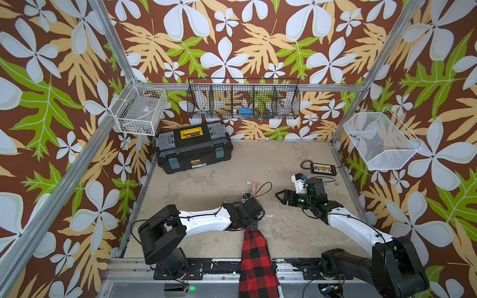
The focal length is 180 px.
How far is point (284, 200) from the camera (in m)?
0.78
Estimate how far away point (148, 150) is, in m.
1.12
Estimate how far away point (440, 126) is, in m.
0.59
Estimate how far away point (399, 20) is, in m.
0.74
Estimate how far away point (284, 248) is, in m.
0.81
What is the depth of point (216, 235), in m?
0.85
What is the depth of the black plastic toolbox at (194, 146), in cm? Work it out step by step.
Opposite edges: (189, 126), (198, 167)
Real size ≈ 24.0 cm
Size in pixels = √((198 − 189)² + (167 − 126)²) = 42 px
Depth = focal length × real size ÷ size in pixels = 180 × 24.0 ÷ 42 = 102.9 cm
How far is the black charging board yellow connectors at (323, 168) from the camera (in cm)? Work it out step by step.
Opposite edges: (310, 167), (336, 170)
Real size ≈ 14.5 cm
Size in pixels = √((336 − 310)² + (170 − 167)²) = 26 px
Depth = focal length × real size ÷ size in pixels = 180 × 14.5 ÷ 26 = 100.4 cm
